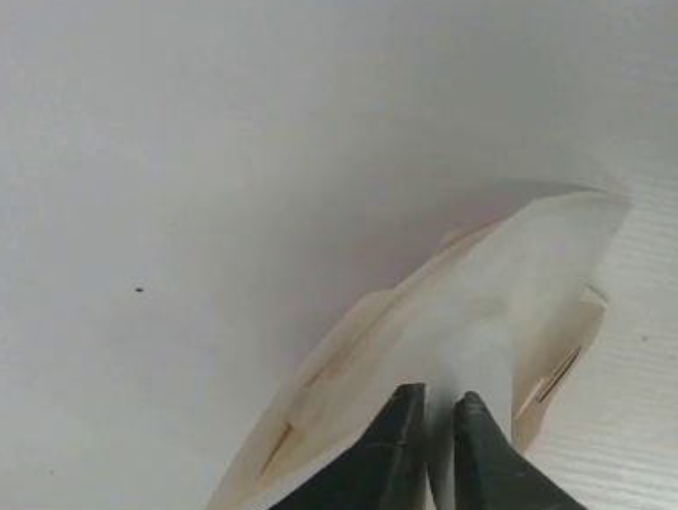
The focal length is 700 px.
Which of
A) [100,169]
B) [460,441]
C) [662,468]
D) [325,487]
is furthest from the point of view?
[100,169]

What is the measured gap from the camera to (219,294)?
32.3 centimetres

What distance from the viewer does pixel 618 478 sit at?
0.911ft

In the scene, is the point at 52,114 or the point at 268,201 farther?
the point at 52,114

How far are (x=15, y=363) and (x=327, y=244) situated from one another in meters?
0.176

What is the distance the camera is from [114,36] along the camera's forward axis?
32.1 cm

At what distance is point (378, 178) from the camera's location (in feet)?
0.963

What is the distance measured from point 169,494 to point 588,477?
20.3cm

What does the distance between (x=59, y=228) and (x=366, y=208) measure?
0.487 ft

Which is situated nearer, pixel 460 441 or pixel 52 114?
pixel 460 441

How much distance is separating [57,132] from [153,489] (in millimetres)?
174

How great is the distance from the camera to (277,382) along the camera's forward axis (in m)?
0.320

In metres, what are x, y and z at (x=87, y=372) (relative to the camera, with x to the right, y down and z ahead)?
(-0.121, 0.057, 0.350)

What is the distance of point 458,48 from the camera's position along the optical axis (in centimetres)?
27.7

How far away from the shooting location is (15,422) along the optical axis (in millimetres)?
367

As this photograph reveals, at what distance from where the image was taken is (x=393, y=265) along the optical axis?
29.6 cm

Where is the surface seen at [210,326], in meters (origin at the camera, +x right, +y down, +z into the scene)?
(-0.058, 0.033, 0.326)

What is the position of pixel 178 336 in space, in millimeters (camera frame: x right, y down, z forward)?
(-74, 38, 332)

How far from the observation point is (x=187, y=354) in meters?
0.332

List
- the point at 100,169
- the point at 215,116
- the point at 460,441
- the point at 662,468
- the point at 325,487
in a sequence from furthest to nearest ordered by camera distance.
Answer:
the point at 100,169, the point at 215,116, the point at 662,468, the point at 460,441, the point at 325,487

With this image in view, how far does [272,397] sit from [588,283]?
0.494ft

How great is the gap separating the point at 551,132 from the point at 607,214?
0.129 feet

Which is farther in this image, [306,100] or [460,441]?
[306,100]
